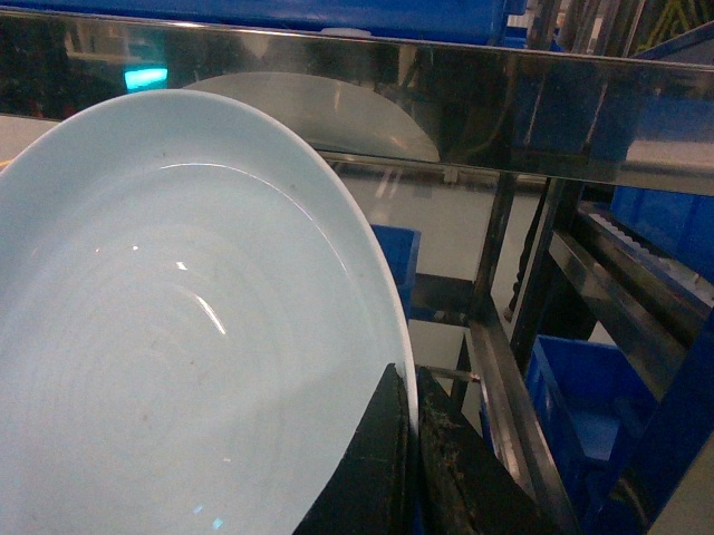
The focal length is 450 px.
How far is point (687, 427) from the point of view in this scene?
22.0 cm

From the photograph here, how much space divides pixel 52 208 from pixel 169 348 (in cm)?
6.3

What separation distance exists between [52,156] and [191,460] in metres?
0.101

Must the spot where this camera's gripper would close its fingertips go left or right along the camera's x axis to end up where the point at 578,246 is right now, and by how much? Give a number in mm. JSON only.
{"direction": "right", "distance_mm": 367}

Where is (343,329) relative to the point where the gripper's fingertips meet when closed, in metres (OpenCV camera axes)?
(-0.014, -0.010, 0.005)

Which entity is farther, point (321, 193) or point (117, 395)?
point (117, 395)

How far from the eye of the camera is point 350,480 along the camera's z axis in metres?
0.067

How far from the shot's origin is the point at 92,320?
0.142 metres

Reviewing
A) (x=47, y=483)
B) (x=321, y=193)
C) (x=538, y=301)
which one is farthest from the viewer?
(x=538, y=301)

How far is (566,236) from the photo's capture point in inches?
33.19

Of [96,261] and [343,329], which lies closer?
[343,329]

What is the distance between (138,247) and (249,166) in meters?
0.048

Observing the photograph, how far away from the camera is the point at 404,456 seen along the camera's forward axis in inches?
2.99

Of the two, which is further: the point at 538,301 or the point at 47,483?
the point at 538,301

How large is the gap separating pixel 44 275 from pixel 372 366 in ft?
0.395

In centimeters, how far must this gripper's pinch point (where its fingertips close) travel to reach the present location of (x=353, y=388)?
1.2

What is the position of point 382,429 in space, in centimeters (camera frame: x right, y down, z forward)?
(0.3, 2.6, 7.6)

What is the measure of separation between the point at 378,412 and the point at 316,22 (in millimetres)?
215

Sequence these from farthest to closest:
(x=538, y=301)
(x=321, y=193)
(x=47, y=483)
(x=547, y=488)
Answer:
(x=538, y=301) > (x=547, y=488) > (x=47, y=483) > (x=321, y=193)

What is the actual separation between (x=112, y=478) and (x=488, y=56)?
0.212 m

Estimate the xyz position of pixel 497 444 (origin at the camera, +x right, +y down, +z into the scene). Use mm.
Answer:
(186, 232, 619)

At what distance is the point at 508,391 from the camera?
28.21 inches

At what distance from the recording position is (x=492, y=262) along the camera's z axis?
3.201ft

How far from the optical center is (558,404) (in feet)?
3.183

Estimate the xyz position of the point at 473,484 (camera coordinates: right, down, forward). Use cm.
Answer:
(1.7, 3.1, 6.6)

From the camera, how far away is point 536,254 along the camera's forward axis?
0.920 meters

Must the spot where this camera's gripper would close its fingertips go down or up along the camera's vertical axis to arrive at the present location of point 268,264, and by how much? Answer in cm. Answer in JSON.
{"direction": "up", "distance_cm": 2.6}
